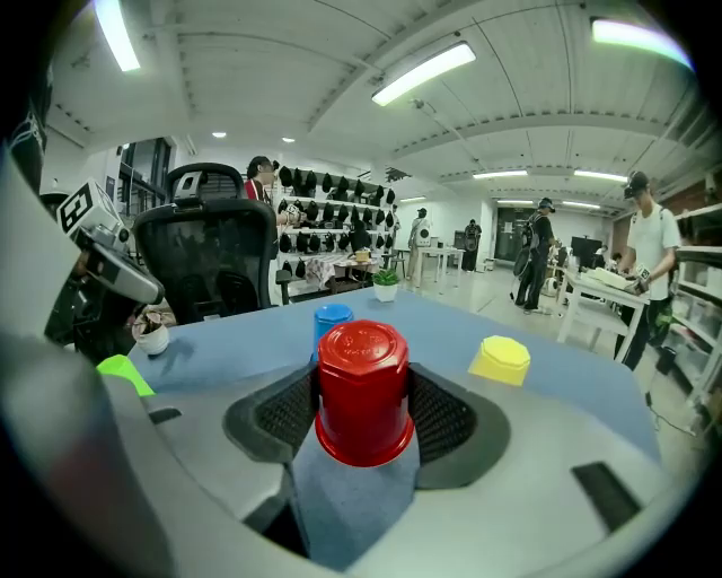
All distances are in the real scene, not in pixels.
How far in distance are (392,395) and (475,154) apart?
457.3cm

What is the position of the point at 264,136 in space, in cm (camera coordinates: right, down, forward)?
(-186.8, -275.4, 231.8)

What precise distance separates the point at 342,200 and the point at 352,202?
0.175 m

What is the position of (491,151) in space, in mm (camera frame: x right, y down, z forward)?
(2604, -2700, 2488)

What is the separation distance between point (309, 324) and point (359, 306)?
0.138 metres

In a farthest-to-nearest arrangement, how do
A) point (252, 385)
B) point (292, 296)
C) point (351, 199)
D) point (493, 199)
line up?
point (493, 199) > point (351, 199) > point (292, 296) > point (252, 385)

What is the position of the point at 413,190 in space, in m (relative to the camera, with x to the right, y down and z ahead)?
(1.589, -3.018, 5.028)

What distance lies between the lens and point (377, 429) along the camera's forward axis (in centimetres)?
7.9

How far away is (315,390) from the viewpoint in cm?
8.4

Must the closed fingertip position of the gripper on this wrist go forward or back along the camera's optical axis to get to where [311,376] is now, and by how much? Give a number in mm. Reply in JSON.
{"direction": "back", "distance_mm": 24}

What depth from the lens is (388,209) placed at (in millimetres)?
2994

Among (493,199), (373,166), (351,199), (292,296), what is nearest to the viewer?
(292,296)

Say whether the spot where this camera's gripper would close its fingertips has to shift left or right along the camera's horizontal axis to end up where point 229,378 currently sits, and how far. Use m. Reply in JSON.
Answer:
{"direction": "left", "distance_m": 0.172}

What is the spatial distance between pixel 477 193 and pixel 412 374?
19.886 feet

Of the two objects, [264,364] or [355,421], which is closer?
[355,421]

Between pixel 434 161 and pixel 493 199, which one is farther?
pixel 493 199

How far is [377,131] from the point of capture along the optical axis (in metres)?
2.547

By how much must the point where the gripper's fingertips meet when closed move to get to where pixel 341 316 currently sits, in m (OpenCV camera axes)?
(-0.021, -0.013, 0.093)

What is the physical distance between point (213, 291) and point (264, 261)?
24.2 cm

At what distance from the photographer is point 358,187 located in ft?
8.284

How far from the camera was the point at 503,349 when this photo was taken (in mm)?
126

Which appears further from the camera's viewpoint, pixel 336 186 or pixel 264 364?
pixel 336 186

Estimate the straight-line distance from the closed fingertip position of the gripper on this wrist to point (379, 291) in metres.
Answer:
0.345

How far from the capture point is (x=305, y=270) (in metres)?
2.301

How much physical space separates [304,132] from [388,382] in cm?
385.6

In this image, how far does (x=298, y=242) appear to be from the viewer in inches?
88.19

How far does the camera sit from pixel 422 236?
130.42 inches
